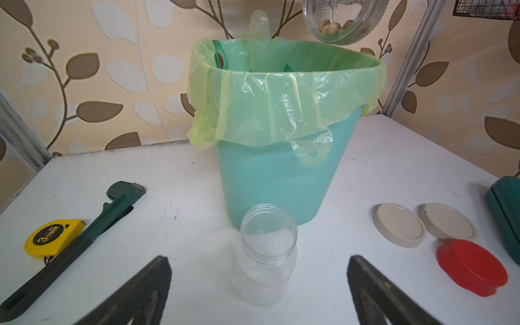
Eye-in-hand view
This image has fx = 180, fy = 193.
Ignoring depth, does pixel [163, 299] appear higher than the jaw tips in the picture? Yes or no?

No.

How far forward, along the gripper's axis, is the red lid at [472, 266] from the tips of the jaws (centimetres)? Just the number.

11

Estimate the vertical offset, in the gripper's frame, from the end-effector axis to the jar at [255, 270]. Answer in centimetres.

down 9

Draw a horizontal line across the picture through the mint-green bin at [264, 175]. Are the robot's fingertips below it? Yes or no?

Yes.

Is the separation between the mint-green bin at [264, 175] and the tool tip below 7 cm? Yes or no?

No.

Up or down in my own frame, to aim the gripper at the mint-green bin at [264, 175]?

down

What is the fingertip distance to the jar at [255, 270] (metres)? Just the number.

0.11

